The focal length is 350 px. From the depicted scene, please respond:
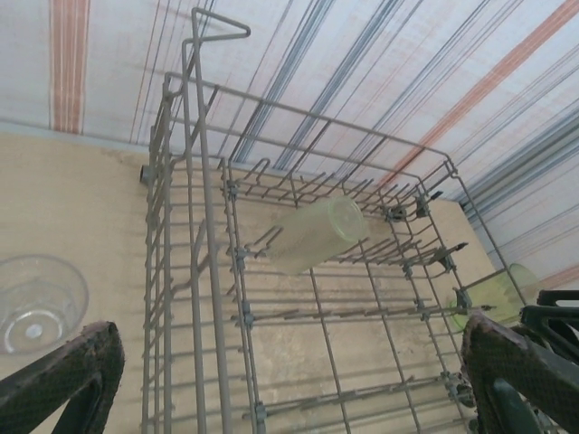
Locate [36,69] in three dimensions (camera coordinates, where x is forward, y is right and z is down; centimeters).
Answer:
(42.5, -30.4, -17.8)

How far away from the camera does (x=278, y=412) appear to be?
0.402 meters

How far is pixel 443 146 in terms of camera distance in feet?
2.399

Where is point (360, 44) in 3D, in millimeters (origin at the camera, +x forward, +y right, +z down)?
(494, 105, -239)

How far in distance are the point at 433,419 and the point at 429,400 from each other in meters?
0.023

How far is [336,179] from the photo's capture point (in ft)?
2.344

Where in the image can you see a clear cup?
(36,303)

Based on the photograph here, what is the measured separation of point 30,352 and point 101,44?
1.137ft

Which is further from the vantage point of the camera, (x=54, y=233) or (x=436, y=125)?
(x=436, y=125)

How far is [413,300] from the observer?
1.999 ft

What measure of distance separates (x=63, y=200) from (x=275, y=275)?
0.291 meters

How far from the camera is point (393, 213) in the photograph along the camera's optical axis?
690mm

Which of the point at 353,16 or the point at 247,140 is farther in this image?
the point at 247,140

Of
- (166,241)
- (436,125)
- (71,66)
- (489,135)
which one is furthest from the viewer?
(489,135)

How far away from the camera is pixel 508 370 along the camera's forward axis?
0.075 m

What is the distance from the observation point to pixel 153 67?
45.5cm

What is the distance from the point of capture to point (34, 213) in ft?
1.330

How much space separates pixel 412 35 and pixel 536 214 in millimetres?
559
